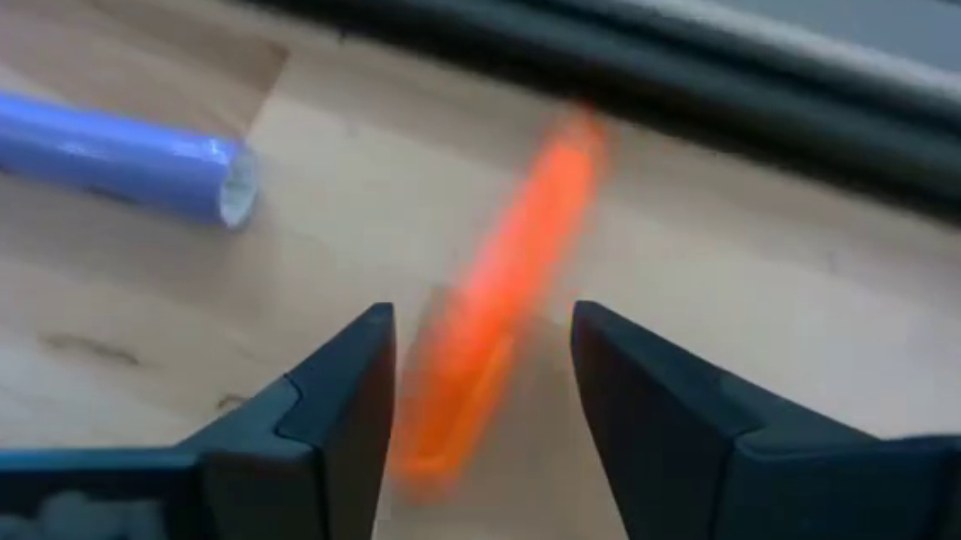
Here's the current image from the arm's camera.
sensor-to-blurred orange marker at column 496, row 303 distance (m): 0.121
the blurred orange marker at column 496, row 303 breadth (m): 0.019
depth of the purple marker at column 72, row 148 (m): 0.114
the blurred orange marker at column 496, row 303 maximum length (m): 0.096
